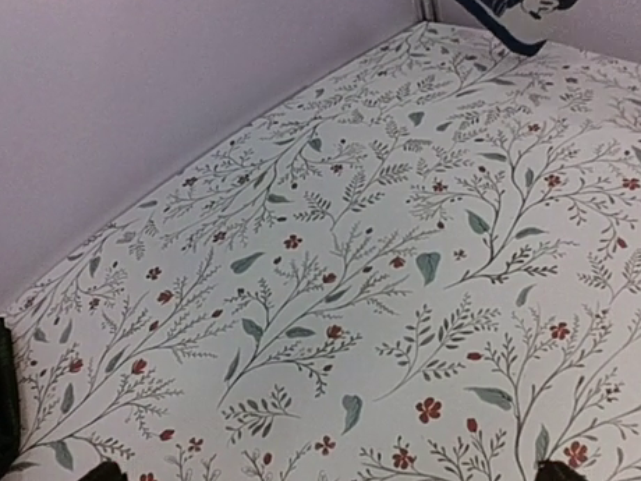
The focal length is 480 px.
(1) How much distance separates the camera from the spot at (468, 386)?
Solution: 11.0 inches.
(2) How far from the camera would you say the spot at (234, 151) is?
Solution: 22.5 inches.
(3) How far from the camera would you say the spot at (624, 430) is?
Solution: 8.9 inches.
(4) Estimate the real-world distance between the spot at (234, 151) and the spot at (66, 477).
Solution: 16.1 inches.
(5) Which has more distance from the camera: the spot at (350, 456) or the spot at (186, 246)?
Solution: The spot at (186, 246).
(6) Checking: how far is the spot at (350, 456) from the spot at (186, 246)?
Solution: 10.9 inches.
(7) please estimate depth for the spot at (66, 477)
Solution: 11.8 inches.
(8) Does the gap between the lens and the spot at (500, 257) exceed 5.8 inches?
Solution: Yes.
